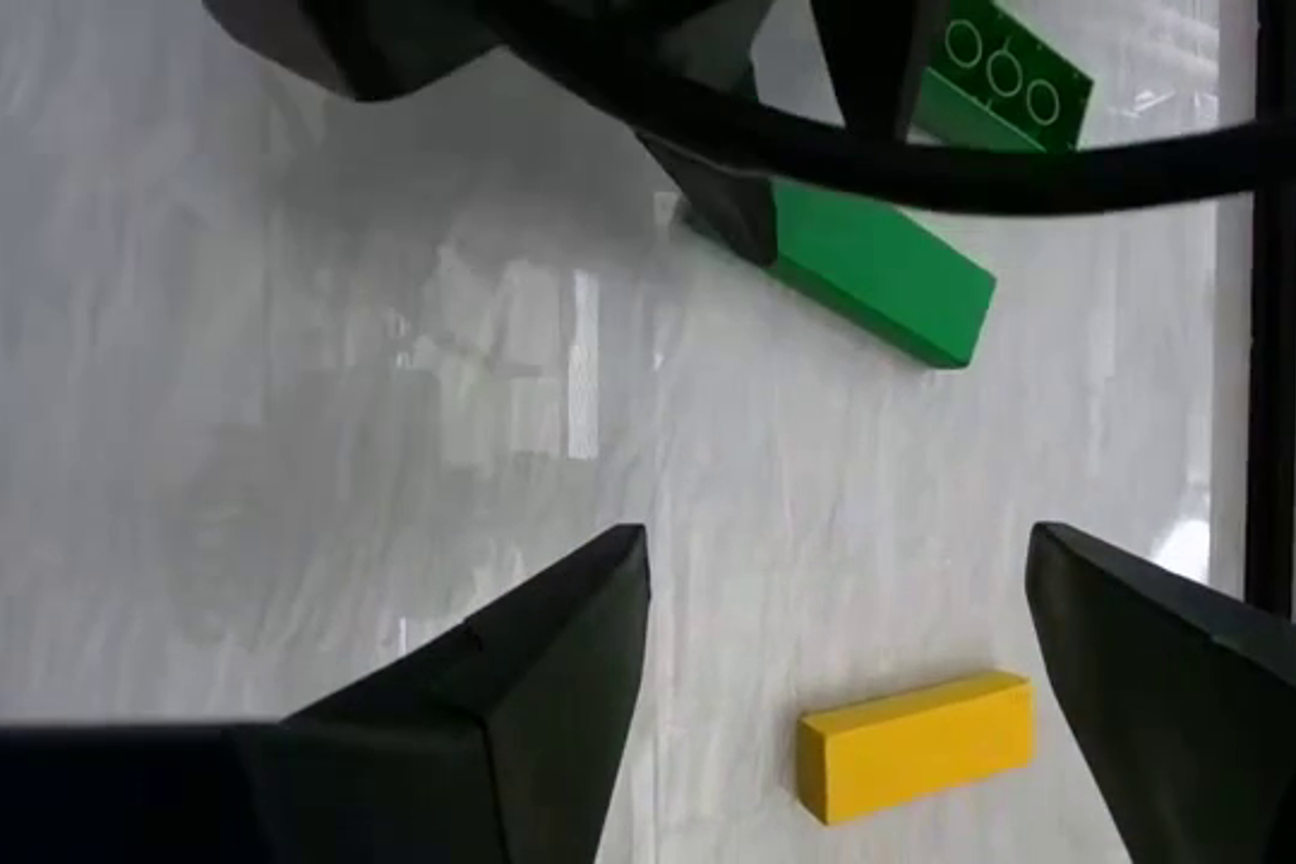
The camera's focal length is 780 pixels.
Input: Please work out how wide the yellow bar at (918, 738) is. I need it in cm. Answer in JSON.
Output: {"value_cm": 2.8}
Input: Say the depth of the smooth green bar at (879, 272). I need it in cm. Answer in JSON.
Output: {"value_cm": 21.4}
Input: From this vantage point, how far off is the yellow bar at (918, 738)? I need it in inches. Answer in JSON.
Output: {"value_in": 8.7}
